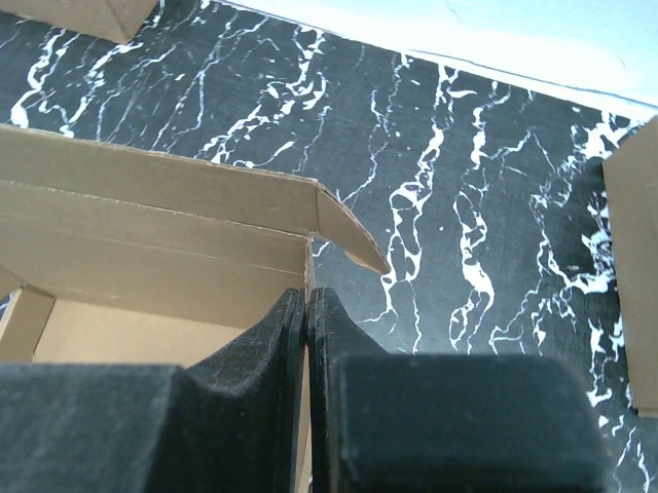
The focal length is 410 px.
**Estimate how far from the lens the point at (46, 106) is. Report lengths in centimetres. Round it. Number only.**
34

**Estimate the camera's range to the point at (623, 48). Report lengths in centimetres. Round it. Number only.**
31

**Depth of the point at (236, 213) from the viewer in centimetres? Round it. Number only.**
16

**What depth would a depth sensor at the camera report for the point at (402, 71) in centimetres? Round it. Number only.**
34

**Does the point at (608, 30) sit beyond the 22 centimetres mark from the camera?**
yes

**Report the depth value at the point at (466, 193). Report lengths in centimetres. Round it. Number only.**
31

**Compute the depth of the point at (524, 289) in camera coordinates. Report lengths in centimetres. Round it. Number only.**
28

